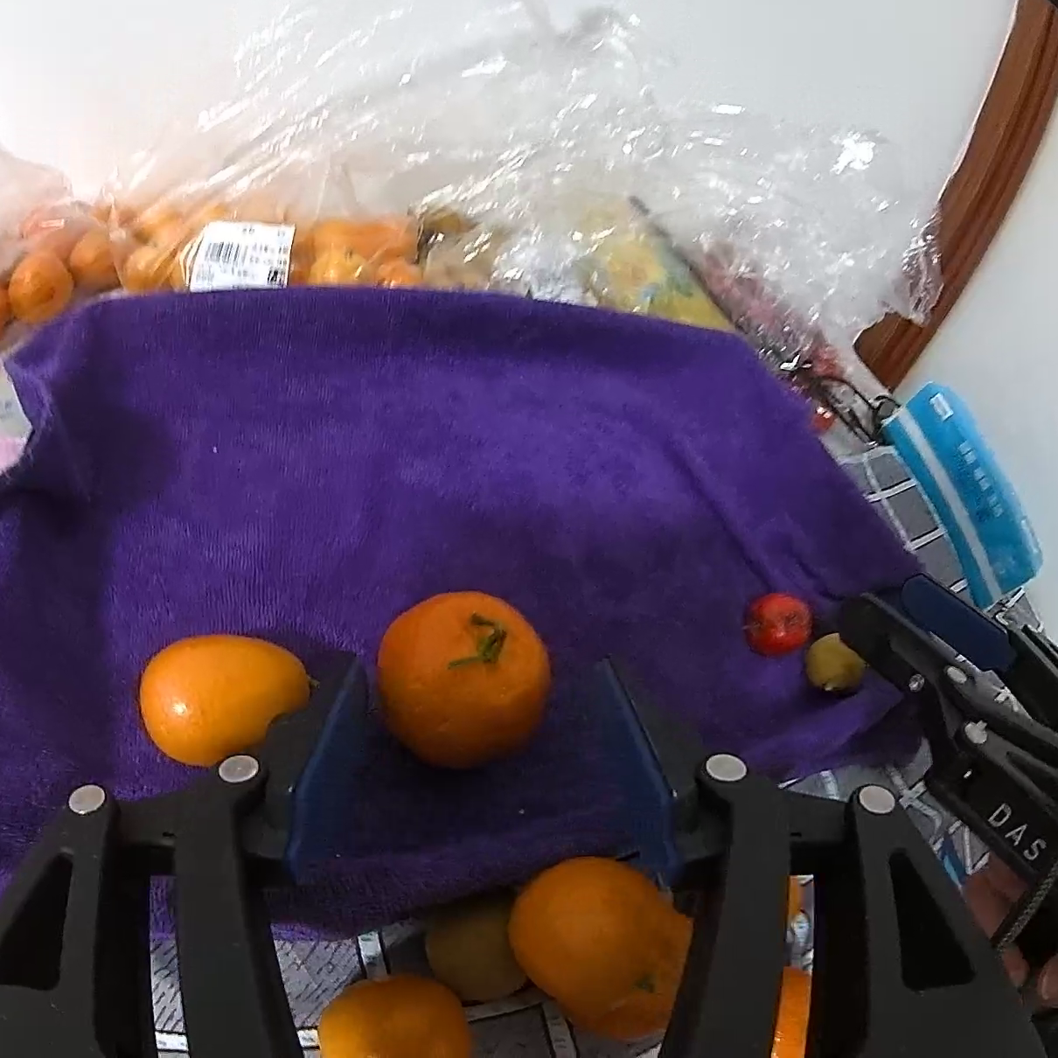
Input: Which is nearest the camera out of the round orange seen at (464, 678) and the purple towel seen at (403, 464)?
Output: The round orange
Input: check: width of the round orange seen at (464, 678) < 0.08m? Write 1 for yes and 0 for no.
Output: 1
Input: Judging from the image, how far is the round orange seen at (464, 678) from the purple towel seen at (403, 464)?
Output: 0.100m
